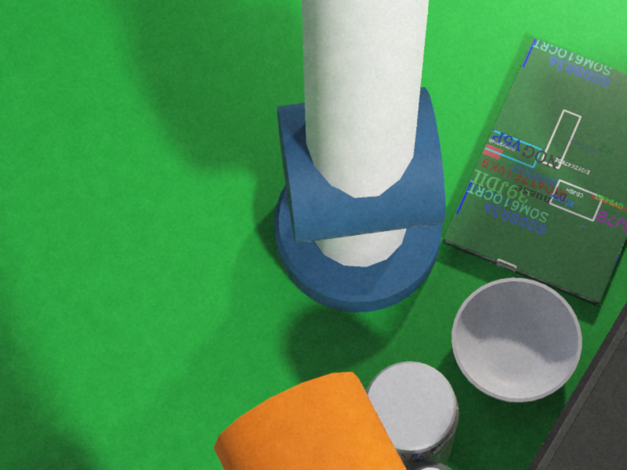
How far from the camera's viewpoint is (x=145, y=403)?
1.595m

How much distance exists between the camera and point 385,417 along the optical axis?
4.850 feet

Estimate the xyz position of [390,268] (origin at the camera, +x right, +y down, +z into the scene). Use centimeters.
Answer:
(6.4, 2.8, 159.8)

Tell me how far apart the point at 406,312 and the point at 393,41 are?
1.451ft

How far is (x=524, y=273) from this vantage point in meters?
1.631

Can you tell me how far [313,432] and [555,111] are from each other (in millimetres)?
702

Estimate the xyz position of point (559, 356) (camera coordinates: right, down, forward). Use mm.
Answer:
(204, 100, 1597)

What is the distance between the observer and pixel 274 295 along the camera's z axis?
1.628m

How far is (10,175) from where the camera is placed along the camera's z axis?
1669mm

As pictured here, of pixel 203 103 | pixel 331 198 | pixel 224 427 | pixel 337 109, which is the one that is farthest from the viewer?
pixel 203 103

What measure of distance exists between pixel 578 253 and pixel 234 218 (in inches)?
11.54

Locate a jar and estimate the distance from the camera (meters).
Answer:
(416, 410), 1.480 meters

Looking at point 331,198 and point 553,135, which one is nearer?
point 331,198

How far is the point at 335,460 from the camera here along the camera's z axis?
103.3cm

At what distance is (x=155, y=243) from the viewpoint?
5.399 feet

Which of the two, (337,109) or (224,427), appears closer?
(337,109)

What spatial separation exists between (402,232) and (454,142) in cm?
13.3

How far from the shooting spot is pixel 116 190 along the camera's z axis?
1.663m
